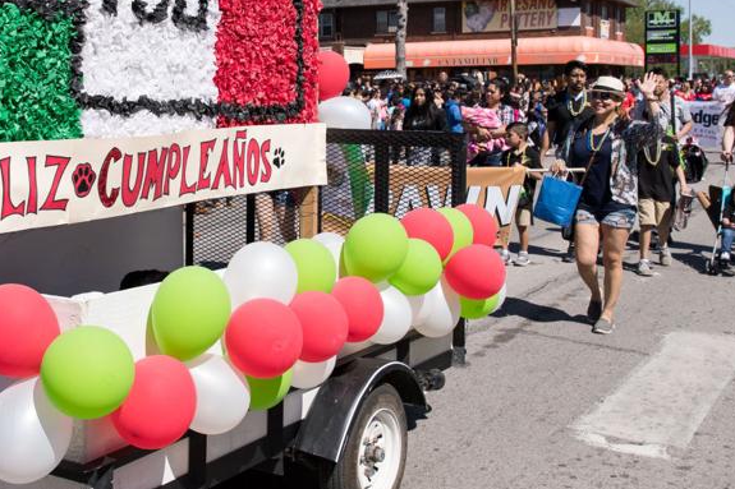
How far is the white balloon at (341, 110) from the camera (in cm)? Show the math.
Edge pixels: (317, 111), (372, 113)
Actual size: about 36.9 cm
Size in pixels = sqrt((372 - 317)^2 + (113 - 111)^2) = 55 px
Focal length: about 980 px
Depth = focal length * actual size / size in pixels = 980 * 36.9 / 55 = 657.5 cm
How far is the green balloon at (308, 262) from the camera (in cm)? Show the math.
Edge pixels: (311, 238), (311, 291)
Actual size: about 20.5 cm
Size in pixels = 291 - 238 = 53 px
Depth = focal length * actual size / size in pixels = 980 * 20.5 / 53 = 379.1 cm
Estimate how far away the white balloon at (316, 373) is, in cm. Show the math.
Edge pixels: (291, 376), (333, 371)
Actual size: about 15.5 cm
Size in pixels = sqrt((333 - 291)^2 + (376 - 371)^2) = 42 px
Depth = focal length * actual size / size in pixels = 980 * 15.5 / 42 = 361.7 cm
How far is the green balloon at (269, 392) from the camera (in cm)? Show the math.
Edge pixels: (248, 386), (291, 386)
Actual size: about 14.7 cm
Size in pixels = 291 - 248 = 43 px
Depth = focal length * actual size / size in pixels = 980 * 14.7 / 43 = 335.0 cm
